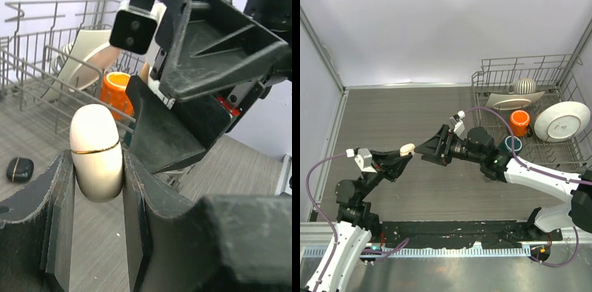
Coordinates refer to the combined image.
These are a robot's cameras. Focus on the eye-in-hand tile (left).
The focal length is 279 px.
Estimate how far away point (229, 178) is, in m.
0.626
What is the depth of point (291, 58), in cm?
25.1
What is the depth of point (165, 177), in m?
0.566
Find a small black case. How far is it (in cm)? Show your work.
Pixel: (20, 170)
Endpoints: (5, 170), (33, 170)
Size in the image = 33 − 5 = 28 px
Real size ≈ 4.6 cm
Depth = focal length × real size / size in the image = 279 × 4.6 / 28 = 45.8 cm
